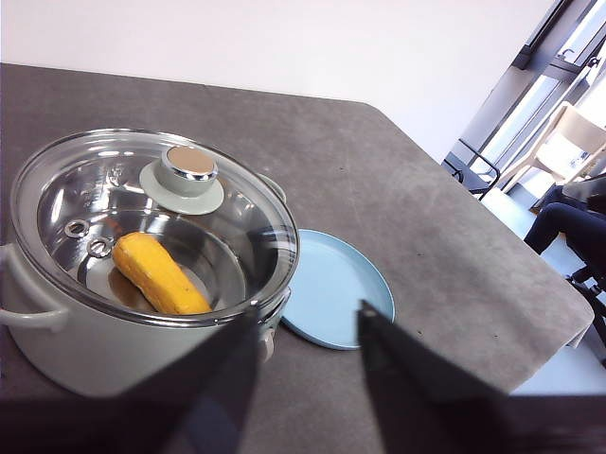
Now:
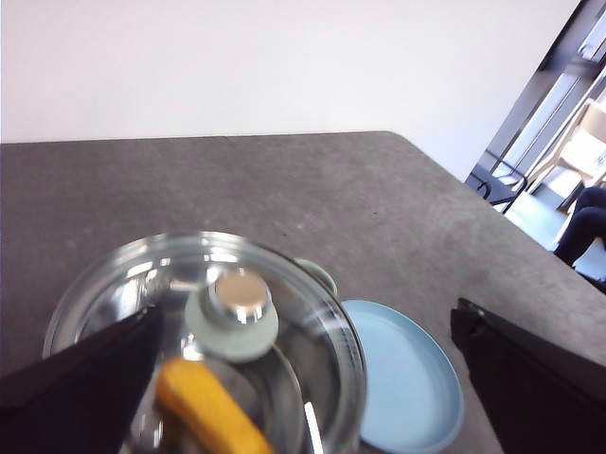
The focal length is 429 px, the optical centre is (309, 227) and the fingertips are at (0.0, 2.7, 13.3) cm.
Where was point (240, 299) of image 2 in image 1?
[189, 168]
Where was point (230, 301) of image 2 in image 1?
[181, 167]
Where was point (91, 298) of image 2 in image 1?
[59, 167]
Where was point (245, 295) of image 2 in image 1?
[194, 164]
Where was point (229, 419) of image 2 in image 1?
[175, 280]
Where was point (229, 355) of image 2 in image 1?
[176, 211]
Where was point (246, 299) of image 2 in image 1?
[195, 169]
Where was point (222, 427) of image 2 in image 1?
[167, 284]
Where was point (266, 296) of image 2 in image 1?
[213, 169]
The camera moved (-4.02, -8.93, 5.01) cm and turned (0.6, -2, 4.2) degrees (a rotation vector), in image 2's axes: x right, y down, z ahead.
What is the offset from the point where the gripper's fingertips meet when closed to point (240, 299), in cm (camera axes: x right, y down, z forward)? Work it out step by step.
Match in image 1: (189, 168)
Lens distortion: small
Without the rotation = (189, 168) rotated by (-0.6, 2, -4.2) degrees = (201, 181)
Shift in y = 181 - 299 = -118 px
Pixels from centre = 181 - 227 = -46 px
Depth = (focal length × move down - pixels from centre × move ahead) / shift = (429 × (-8.93) - (-46) × 5.01) / (-118) = (-3830.97 - (-230.46)) / (-118) = -3600.51 / (-118) = 30.5 cm
Right of the camera = (x - centre x) × depth / focal length = (240 - 309) × 30.5 / 429 = -4.9 cm
Down from the camera = (y - centre y) × depth / focal length = (299 - 227) × 30.5 / 429 = 5.1 cm
From the fingertips = (right, down, depth) - fingertips = (-4.9, 5.1, 30.5) - (0.0, 2.7, 13.3) = (-4.9, 2.4, 17.2) cm
Would closing now pinch that exact spot? no
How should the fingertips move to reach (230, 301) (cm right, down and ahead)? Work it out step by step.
Match in image 1: (181, 167)
Lens distortion: small
Without the rotation = (181, 167) rotated by (-0.6, 2, -4.2) degrees = (193, 181)
Shift in y = 181 - 301 = -120 px
Pixels from centre = 181 - 227 = -46 px
Depth = (focal length × move down - pixels from centre × move ahead) / shift = (429 × (-8.93) - (-46) × 5.01) / (-120) = (-3830.97 - (-230.46)) / (-120) = -3600.51 / (-120) = 30.0 cm
Right of the camera = (x - centre x) × depth / focal length = (230 - 309) × 30.0 / 429 = -5.5 cm
Down from the camera = (y - centre y) × depth / focal length = (301 - 227) × 30.0 / 429 = 5.2 cm
From the fingertips = (right, down, depth) - fingertips = (-5.5, 5.2, 30.0) - (0.0, 2.7, 13.3) = (-5.5, 2.5, 16.7) cm
Would closing now pinch that exact spot? no
